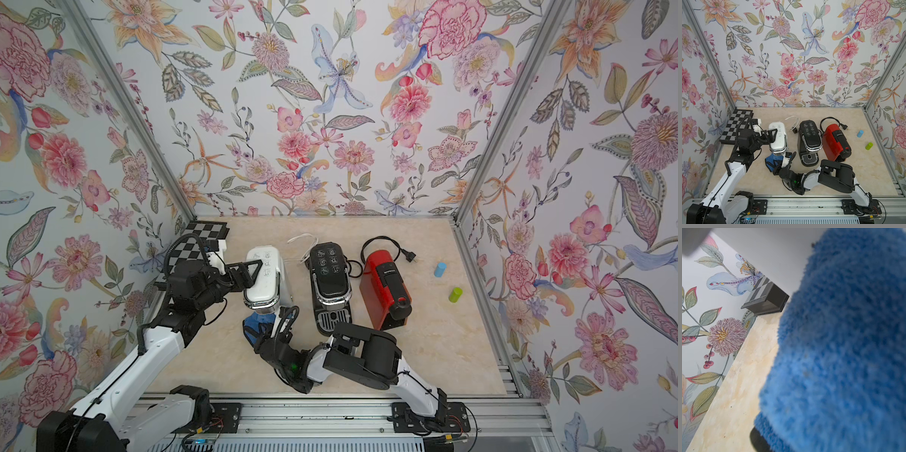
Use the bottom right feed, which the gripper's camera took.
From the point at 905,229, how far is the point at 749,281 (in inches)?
20.67

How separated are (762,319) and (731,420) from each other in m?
0.199

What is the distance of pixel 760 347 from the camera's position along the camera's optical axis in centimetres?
36.6

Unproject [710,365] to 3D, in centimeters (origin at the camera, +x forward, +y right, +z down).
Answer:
(49.7, -19.3, 5.3)

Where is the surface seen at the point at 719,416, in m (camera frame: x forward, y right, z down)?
(0.372, -0.125, 0.123)

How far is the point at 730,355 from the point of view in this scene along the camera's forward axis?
20.24 inches

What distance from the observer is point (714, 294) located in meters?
0.491

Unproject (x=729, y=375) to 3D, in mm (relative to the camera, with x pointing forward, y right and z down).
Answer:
(437, -132, 68)

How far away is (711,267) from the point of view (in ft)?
1.609

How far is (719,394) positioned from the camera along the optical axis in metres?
0.429

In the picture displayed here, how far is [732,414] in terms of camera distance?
33.1 centimetres

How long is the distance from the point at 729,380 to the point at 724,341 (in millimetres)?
120

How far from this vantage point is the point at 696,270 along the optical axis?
1.559 ft

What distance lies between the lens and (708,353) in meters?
0.493

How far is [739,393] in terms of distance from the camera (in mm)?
346

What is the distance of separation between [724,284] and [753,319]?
0.109 meters

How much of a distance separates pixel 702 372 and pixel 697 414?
0.286ft
